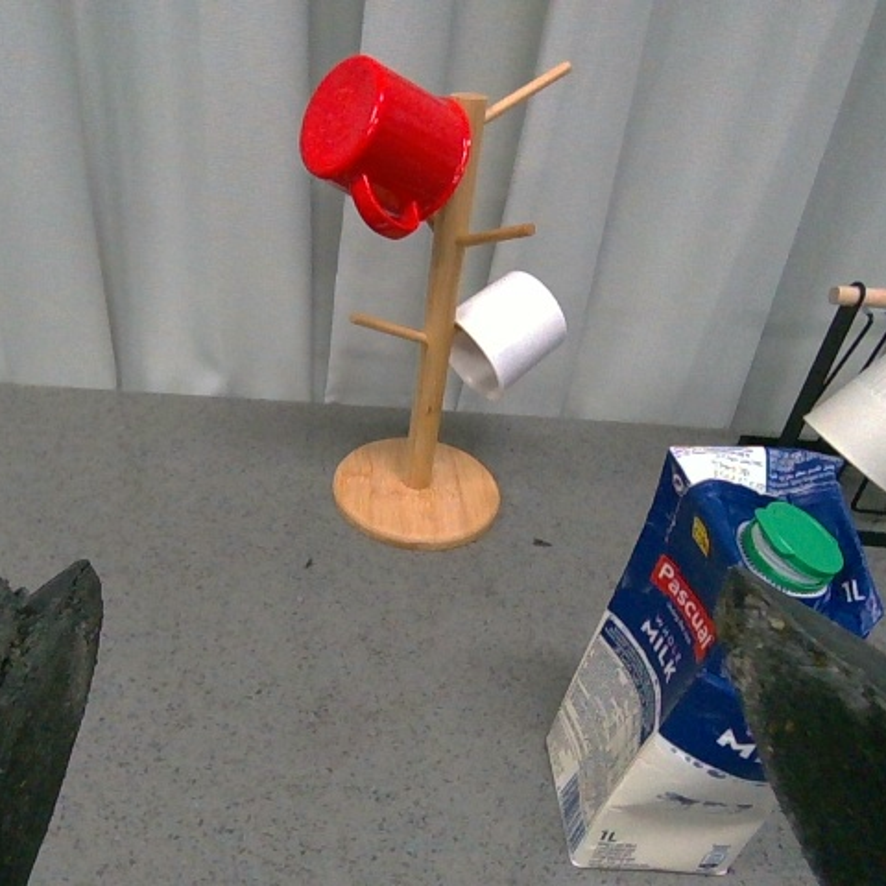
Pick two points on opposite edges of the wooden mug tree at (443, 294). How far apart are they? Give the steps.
Actual span ~ 29.3 cm
Endpoints: (403, 545), (476, 95)
Span in pixels = sqrt((476 - 403)**2 + (545 - 95)**2) = 456 px
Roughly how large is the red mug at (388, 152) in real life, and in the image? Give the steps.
Actual span ~ 9.1 cm
Endpoints: (307, 111), (455, 187)
Span in pixels = sqrt((455 - 307)**2 + (187 - 111)**2) = 166 px
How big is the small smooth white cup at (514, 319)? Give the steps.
Actual span ~ 8.7 cm
Endpoints: (456, 372), (548, 290)
Span in pixels = sqrt((548 - 456)**2 + (372 - 290)**2) = 123 px
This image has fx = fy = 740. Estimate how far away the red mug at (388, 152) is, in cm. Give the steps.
Distance = focal length * actual span / span in pixels = 740 * 9.1 / 166 = 40.6 cm
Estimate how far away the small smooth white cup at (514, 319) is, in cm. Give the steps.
Distance = focal length * actual span / span in pixels = 740 * 8.7 / 123 = 52.3 cm
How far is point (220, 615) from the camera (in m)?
0.468
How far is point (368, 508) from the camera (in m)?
0.550
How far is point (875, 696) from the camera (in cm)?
7.4
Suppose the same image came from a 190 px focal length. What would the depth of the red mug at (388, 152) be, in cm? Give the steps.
Distance = focal length * actual span / span in pixels = 190 * 9.1 / 166 = 10.4 cm
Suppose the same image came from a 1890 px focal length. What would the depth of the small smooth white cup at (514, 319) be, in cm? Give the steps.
Distance = focal length * actual span / span in pixels = 1890 * 8.7 / 123 = 133.7 cm
